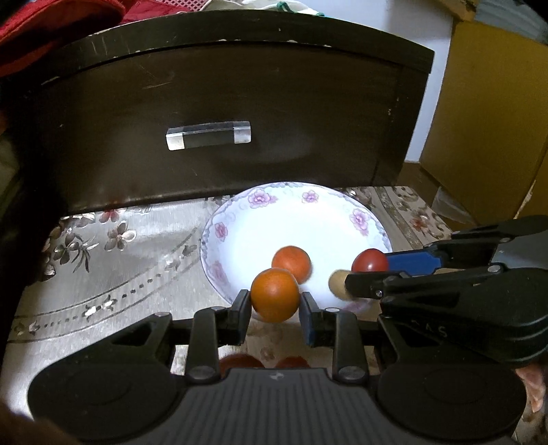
In this image, which is closer: pixel 424,270 or pixel 103,144?
A) pixel 103,144
B) pixel 424,270
B
Is pixel 328,102 out past 100 mm from the camera?
A) Yes
B) No
A
what is distance of pixel 360,36 to the camera
A) 137 mm
B) 289 mm
C) 199 mm
C
How far into the scene is pixel 271,280, counting from the camera?
A) 679 mm
B) 238 mm
C) 402 mm
D) 141 mm
D
Pixel 430,280 further away than pixel 234,71?
A) No
B) Yes
A
If you measured straight from pixel 271,280 to pixel 234,71 with a ruler, what would you get?
A) 44 mm
B) 209 mm
C) 95 mm
B
